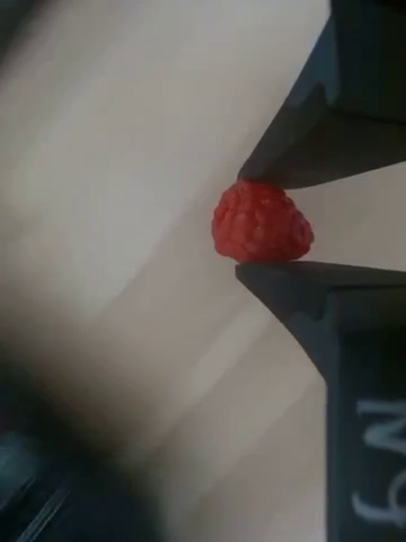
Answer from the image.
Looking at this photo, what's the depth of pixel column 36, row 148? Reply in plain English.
Pixel column 36, row 148 sits about 15.2 centimetres away.

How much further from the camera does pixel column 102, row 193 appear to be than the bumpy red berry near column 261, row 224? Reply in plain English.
Pixel column 102, row 193 sits 6.4 centimetres further back.

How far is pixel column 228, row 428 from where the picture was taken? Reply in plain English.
Roughly 16.3 centimetres.

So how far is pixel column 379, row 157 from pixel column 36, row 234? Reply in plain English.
It comes to 13.7 centimetres.

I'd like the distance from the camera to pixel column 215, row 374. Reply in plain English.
Roughly 16.1 centimetres from the viewpoint.

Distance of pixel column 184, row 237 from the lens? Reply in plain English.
The depth is 15.3 centimetres.

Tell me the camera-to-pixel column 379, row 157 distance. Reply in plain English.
That's 8.1 centimetres.

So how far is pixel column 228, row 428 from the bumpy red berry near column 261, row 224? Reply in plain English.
~11.0 centimetres

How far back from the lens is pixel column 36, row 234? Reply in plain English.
I'd say 15.8 centimetres.

